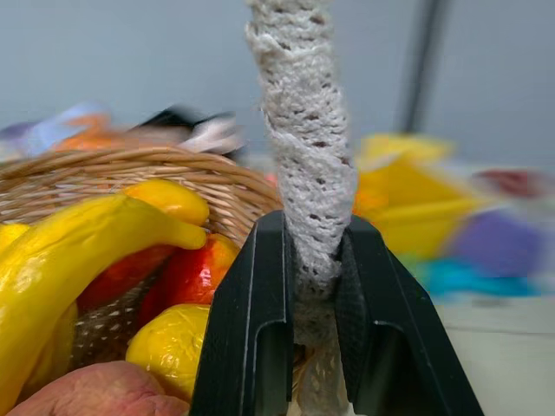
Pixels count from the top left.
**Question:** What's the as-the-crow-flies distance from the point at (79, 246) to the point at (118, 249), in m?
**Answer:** 0.015 metres

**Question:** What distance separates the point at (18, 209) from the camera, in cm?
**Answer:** 20.3 centimetres

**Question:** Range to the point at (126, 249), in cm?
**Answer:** 14.2 centimetres

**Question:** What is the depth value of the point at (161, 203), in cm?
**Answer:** 20.0 centimetres

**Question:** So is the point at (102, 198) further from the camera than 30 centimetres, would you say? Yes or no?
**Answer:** No

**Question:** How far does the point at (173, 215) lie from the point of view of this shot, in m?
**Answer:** 0.201 metres

